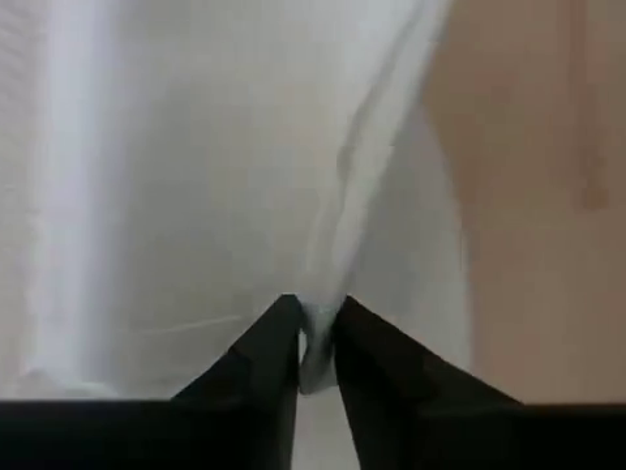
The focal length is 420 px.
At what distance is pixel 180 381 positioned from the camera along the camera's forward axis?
0.13 m

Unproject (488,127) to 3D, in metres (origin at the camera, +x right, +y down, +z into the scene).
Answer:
(0.066, -0.041, 0.166)

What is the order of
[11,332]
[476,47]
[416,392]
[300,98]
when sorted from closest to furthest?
[416,392] < [11,332] < [300,98] < [476,47]

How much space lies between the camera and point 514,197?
170mm

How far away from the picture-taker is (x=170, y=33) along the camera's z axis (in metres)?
0.13

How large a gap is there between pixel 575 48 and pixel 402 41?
0.258 feet

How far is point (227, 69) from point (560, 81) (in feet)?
0.44

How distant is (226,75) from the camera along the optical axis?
133mm

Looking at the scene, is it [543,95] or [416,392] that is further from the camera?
[543,95]

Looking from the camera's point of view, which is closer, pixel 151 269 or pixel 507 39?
pixel 151 269

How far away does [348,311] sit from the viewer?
9.6 cm

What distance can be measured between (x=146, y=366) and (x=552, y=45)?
193 mm

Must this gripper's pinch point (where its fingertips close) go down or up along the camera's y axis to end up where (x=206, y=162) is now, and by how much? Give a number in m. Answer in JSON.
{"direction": "up", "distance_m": 0.043}

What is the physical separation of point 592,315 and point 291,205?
137 mm

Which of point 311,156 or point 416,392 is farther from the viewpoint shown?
point 311,156

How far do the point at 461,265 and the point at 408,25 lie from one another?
3.52 inches

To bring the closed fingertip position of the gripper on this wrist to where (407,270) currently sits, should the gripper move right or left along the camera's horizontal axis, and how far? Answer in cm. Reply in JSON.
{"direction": "right", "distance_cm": 3.2}

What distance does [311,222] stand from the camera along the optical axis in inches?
5.65

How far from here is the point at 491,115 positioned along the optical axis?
166 millimetres

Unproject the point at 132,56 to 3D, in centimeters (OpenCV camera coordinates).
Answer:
(-5.5, -5.4, 12.3)

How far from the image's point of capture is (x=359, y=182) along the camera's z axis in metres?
0.15

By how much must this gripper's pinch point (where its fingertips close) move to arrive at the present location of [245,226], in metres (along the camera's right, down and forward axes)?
(-0.023, -0.023, 0.026)

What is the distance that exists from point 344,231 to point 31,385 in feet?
0.35

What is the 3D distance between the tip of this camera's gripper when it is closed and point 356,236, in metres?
0.04

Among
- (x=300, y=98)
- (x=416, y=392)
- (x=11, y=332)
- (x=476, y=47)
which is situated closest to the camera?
(x=416, y=392)

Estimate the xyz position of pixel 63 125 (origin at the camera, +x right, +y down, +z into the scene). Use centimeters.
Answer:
(-7.3, -3.2, 11.7)

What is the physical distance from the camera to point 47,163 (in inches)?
4.53
